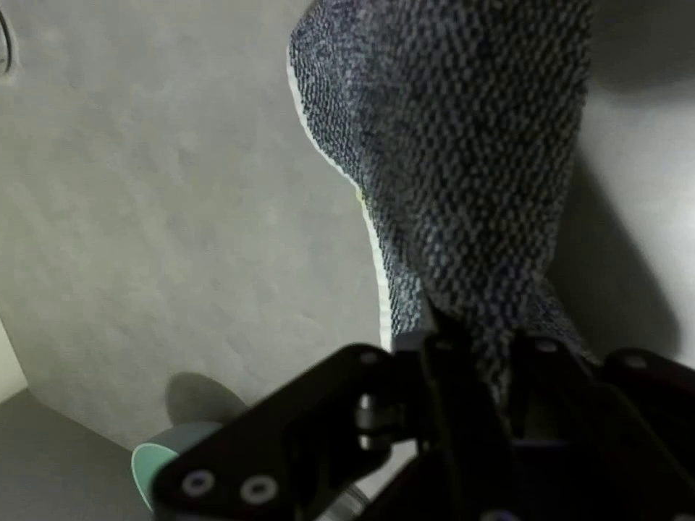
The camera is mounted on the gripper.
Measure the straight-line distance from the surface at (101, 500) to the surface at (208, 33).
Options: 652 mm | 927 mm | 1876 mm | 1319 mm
652 mm
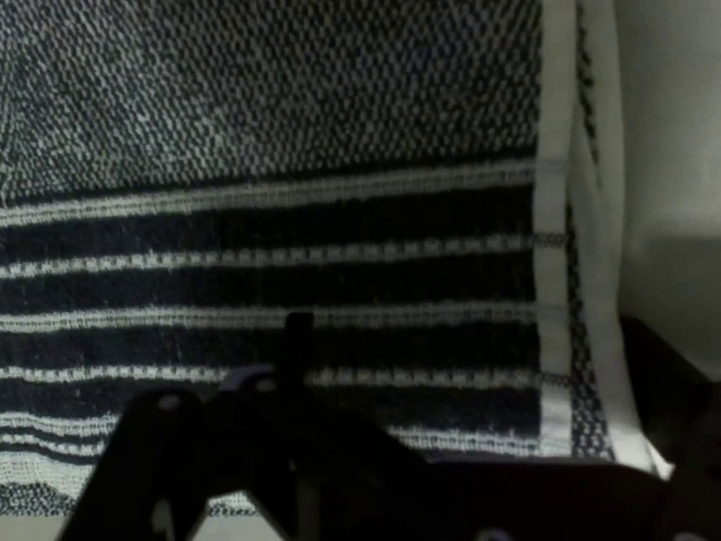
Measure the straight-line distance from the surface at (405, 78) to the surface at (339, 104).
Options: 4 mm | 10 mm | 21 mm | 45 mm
21 mm
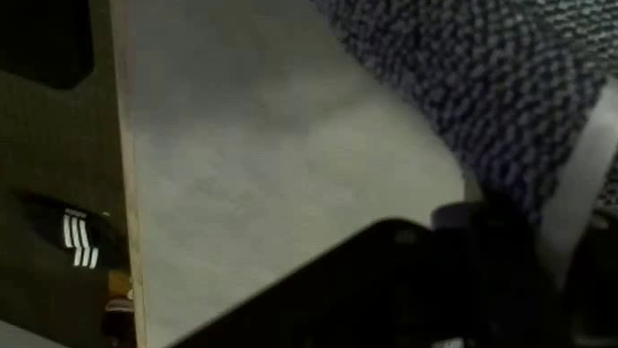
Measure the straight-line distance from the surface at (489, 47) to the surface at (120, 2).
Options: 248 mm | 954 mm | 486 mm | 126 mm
248 mm
